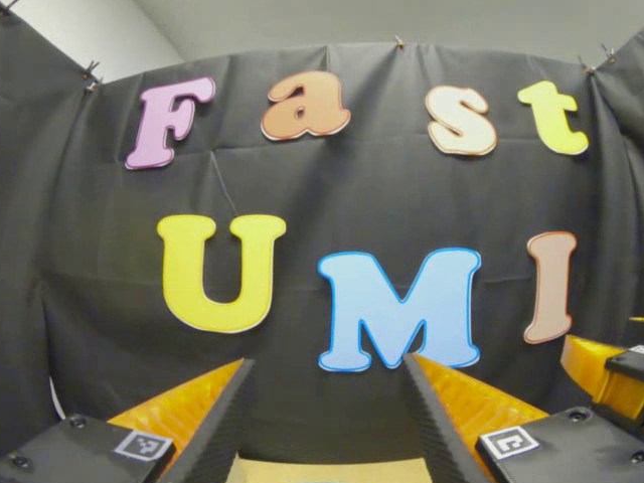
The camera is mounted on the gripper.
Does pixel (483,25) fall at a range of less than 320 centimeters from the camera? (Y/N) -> Y
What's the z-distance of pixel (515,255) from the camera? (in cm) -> 68.4 centimeters
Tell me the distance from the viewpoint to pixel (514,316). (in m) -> 0.668 meters
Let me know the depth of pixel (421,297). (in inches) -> 27.2 inches
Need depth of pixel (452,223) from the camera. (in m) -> 0.712 meters
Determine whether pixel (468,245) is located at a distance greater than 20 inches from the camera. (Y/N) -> Y
